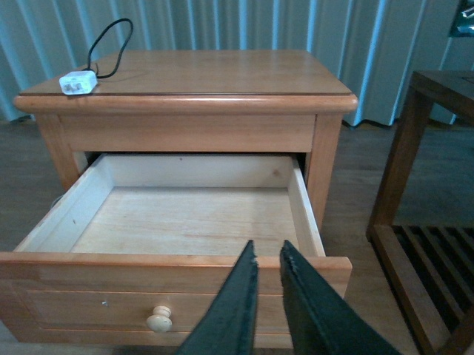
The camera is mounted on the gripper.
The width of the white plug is 4.8cm.
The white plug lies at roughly 39.0cm from the camera.
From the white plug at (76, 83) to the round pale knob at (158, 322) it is 32.0cm.
